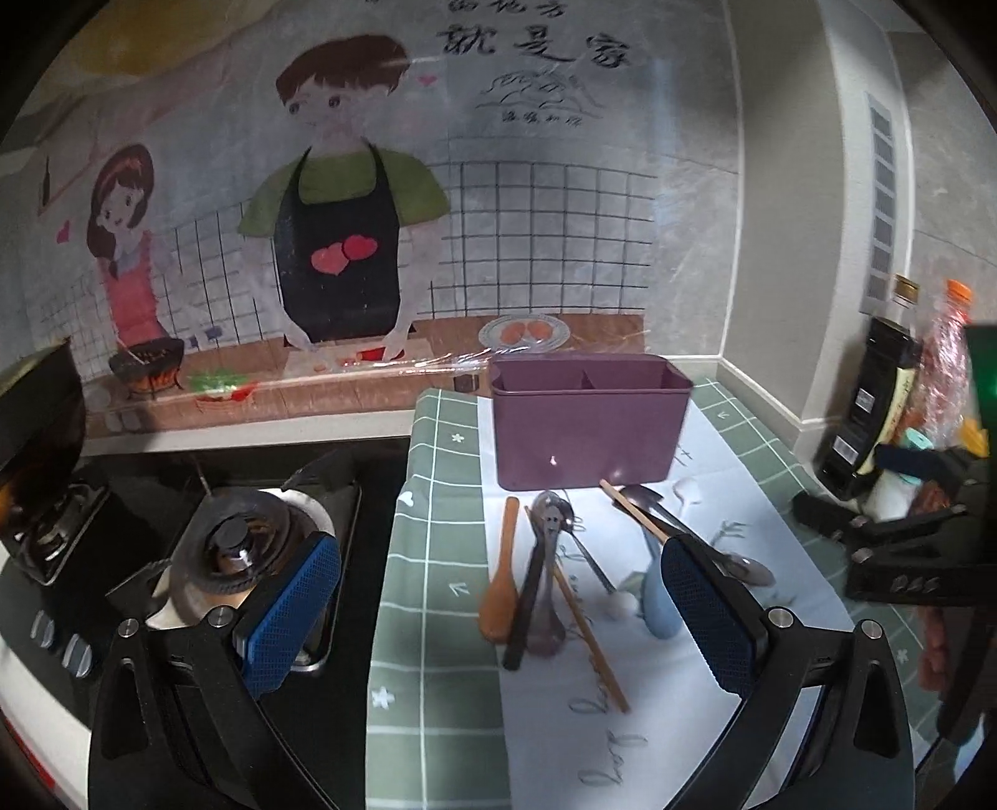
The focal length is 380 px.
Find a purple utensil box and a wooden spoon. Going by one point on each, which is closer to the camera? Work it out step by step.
Purple utensil box: at (576, 420), depth ~ 33.0 cm
Wooden spoon: at (496, 609), depth ~ 25.5 cm
Compare the depths: 25.5 < 33.0
Closer to the camera: wooden spoon
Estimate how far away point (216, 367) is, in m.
0.452
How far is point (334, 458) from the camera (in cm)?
33.2
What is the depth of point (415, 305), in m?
0.454
